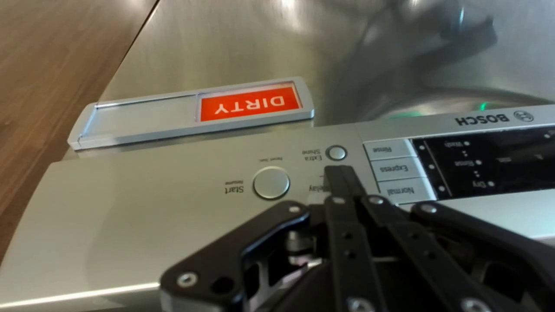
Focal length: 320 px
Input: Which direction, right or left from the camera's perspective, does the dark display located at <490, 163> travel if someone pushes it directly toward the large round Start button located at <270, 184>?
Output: Left.
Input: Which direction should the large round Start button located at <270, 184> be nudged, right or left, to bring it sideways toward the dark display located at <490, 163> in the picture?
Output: Right.
